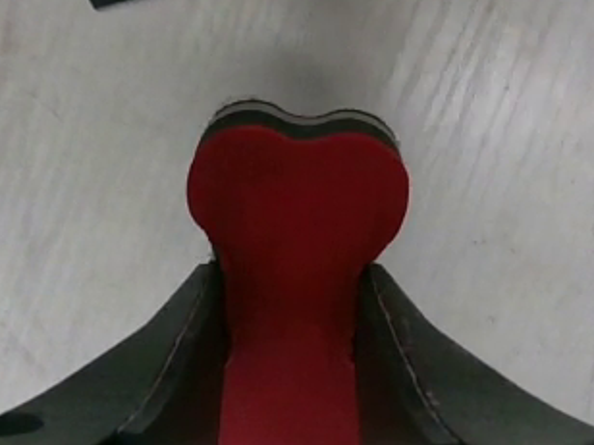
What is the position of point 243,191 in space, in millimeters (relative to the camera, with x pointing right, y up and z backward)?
(-9, 5, -130)

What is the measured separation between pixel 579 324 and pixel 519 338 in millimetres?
16

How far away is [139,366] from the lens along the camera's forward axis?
93mm

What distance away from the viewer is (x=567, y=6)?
0.179 m

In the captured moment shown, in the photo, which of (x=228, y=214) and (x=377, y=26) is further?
(x=377, y=26)

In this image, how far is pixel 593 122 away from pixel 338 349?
0.093m

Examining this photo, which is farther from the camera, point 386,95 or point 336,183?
point 386,95

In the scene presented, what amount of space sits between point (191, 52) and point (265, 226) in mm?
71

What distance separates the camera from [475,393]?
86 millimetres

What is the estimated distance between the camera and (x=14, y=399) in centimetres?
21.5

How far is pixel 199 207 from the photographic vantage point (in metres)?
0.131

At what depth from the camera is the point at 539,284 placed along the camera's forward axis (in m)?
0.201

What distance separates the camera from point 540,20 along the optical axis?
18.0cm

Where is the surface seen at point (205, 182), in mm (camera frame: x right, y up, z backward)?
(-16, 7, -129)

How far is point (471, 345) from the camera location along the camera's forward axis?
206mm

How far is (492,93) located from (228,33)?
0.067m

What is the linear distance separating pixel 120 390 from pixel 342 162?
58 mm

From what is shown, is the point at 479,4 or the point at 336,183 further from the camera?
the point at 479,4

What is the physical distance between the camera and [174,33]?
0.603 ft

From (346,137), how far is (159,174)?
0.267ft

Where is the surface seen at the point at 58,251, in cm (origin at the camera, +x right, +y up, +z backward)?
(-6.4, -0.8, -20.2)
